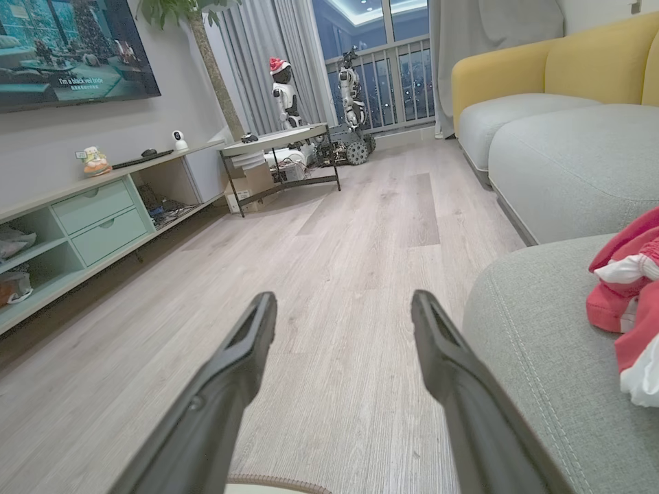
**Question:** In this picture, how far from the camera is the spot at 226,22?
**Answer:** It's about 3.39 metres away.

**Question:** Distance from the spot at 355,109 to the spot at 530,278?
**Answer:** About 3.07 metres.

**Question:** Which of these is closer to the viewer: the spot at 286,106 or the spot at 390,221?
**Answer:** The spot at 390,221, it seems.

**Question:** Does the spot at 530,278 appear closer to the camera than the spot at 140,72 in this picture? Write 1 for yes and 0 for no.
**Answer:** 1

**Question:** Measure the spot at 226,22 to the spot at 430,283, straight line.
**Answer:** Just about 3.55 metres.

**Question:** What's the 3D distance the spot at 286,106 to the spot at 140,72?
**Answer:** Roughly 1.35 metres.

